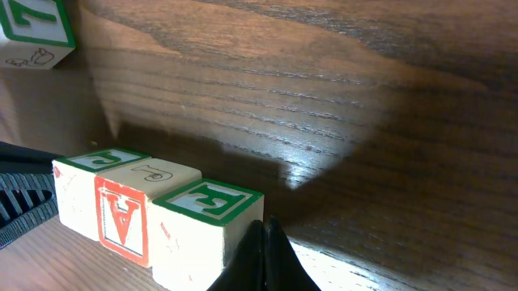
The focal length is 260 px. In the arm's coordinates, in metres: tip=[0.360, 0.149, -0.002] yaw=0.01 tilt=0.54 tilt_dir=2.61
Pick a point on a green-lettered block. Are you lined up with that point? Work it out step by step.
Green-lettered block: at (212, 222)
Spot straight below the gripper: (256, 240)
Offset right in the image ≈ -0.007 m
Offset up in the image ≈ 0.013 m
Image right, in the arm's axes = (cos(yaw), sin(yaw)) = (cos(0.01), sin(0.01)) = (1.000, 0.010)
Image up, in the arm's axes = (-sin(yaw), cos(yaw)) = (-0.010, 1.000)
Move = offset right × image right + offset up × image up = -0.007 × (1.000, 0.010) + 0.013 × (-0.010, 1.000) = (-0.007, 0.013) m
Goal = tip + move = (0.360, 0.149) + (-0.007, 0.013) = (0.353, 0.162) m
Distance to move = √((-0.007)² + 0.013²) = 0.015 m
Lined up (within 0.02 m)? 0.015 < 0.02, so yes
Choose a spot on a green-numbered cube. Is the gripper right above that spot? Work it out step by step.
Green-numbered cube: at (32, 29)
Spot straight below the gripper: (256, 240)
Offset right in the image ≈ -0.113 m
Offset up in the image ≈ 0.083 m
Image right, in the arm's axes = (cos(yaw), sin(yaw)) = (cos(0.01), sin(0.01)) = (1.000, 0.010)
Image up, in the arm's axes = (-sin(yaw), cos(yaw)) = (-0.010, 1.000)
Move = offset right × image right + offset up × image up = -0.113 × (1.000, 0.010) + 0.083 × (-0.010, 1.000) = (-0.114, 0.082) m
Goal = tip + move = (0.360, 0.149) + (-0.114, 0.082) = (0.246, 0.231) m
Distance to move = √((-0.114)² + 0.082²) = 0.140 m
Lined up (within 0.02 m)? 0.140 ≥ 0.02, so no
